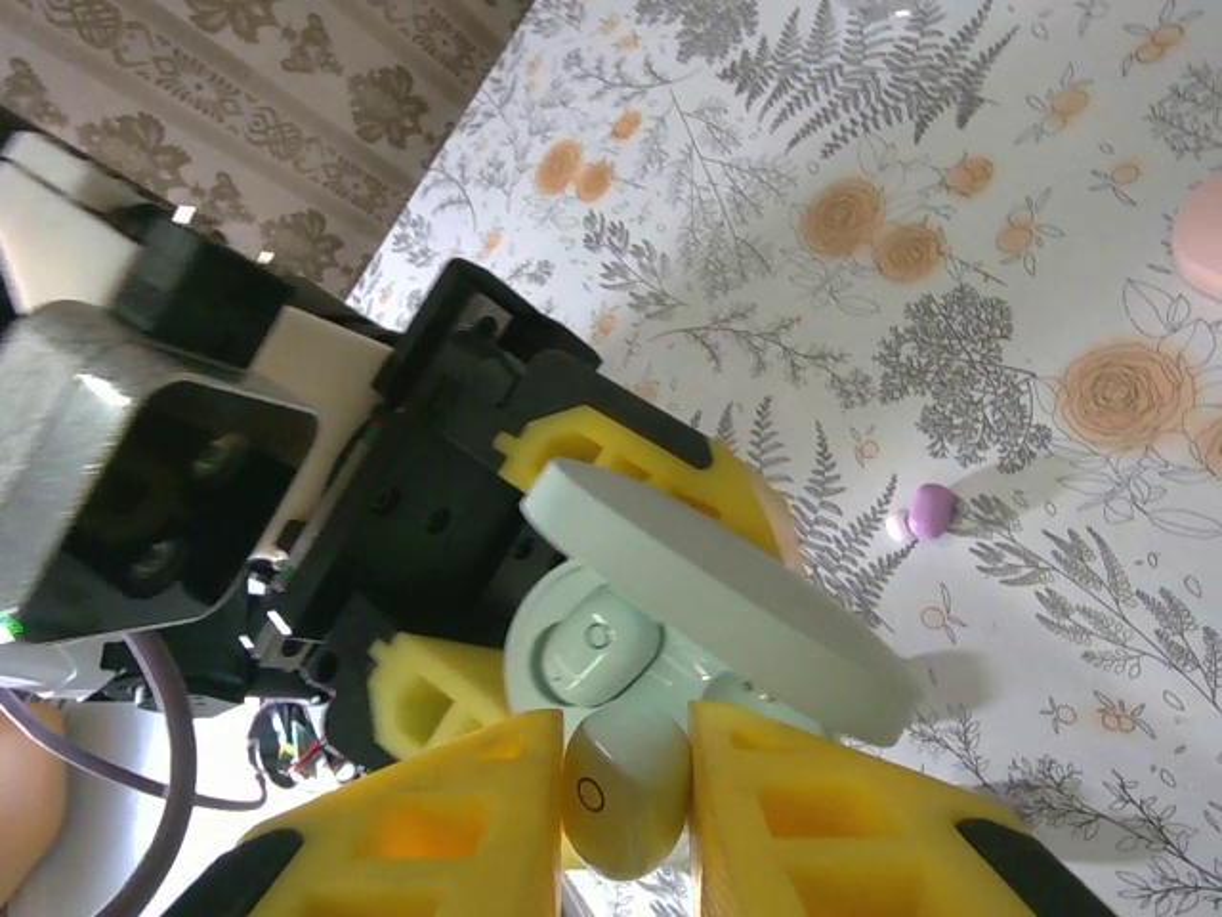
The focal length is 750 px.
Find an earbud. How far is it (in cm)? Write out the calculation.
Location: (604, 644)
Edges: (565, 619), (629, 682)
Span in the image = sqrt((629 - 565)^2 + (682 - 619)^2) = 90 px
Physical span: about 1.5 cm
Distance = focal length * physical span / span in the image = 750 * 1.5 / 90 = 12.5 cm
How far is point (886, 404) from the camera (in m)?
0.316
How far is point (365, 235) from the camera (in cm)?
67.9
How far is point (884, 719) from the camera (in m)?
0.085
